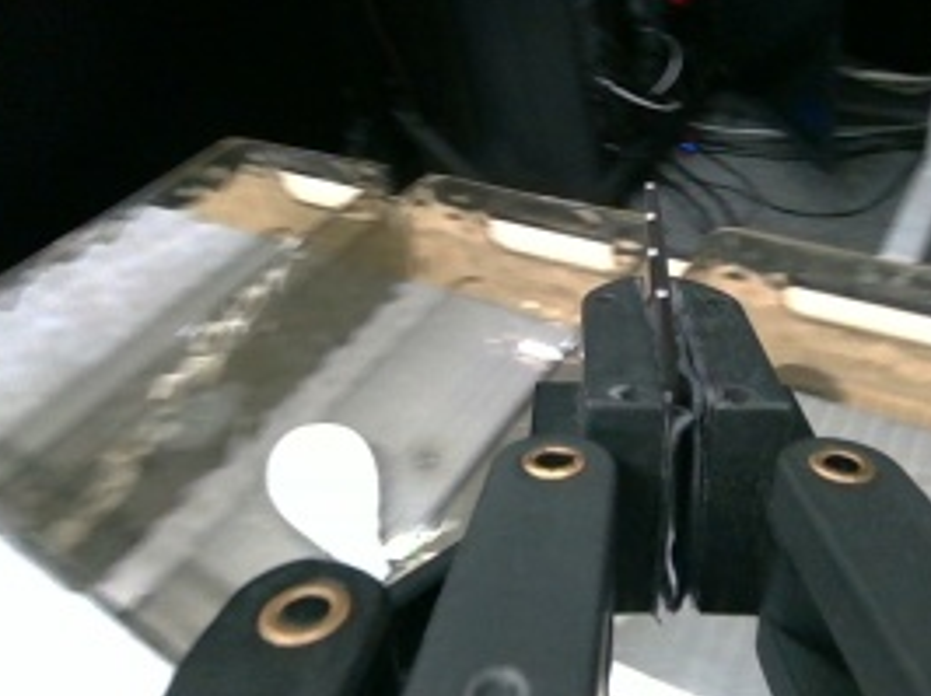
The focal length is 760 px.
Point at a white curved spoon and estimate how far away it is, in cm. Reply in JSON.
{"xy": [323, 480], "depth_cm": 35.3}
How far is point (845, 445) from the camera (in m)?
0.071
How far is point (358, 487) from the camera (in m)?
0.351
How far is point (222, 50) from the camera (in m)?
1.041
